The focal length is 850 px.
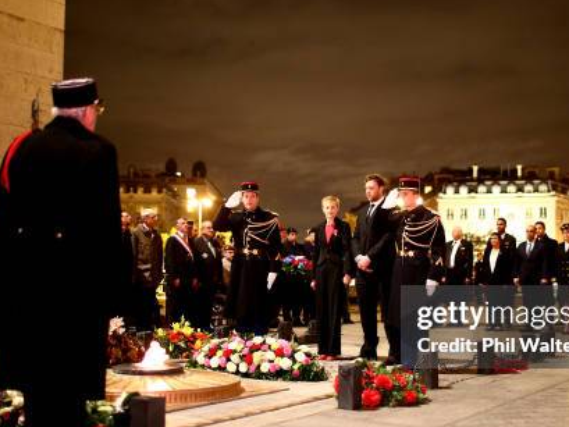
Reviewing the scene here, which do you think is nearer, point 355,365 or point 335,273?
point 355,365

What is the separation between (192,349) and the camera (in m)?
12.1

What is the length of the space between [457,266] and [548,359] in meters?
7.14

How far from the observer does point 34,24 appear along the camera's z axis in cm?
1529

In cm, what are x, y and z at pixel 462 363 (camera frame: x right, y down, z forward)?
(274, 231, 1287)

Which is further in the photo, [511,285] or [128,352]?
[511,285]

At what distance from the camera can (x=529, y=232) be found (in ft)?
62.2

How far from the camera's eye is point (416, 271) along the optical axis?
12.2 metres

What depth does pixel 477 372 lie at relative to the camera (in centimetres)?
1188

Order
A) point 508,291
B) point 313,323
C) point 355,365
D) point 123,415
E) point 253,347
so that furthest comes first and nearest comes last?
point 508,291 → point 313,323 → point 253,347 → point 355,365 → point 123,415

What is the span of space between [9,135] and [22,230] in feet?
32.3

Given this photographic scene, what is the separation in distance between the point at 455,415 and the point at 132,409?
354cm

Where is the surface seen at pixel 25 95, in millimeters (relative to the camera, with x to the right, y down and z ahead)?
(-4516, -2064, 15098)

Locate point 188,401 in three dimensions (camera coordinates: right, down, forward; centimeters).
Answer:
(-96, 188, 851)

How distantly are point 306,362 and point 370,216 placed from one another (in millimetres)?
3185

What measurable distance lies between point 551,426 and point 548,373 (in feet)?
14.0

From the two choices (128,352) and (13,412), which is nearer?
(13,412)

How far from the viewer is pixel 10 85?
48.9 feet

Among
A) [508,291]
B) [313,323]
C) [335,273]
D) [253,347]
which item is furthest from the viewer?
[508,291]

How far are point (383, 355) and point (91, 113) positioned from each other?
30.4ft

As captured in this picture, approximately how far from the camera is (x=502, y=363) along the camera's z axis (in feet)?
40.3

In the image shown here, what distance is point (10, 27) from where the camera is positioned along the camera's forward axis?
1491cm

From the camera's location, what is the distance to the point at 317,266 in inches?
528
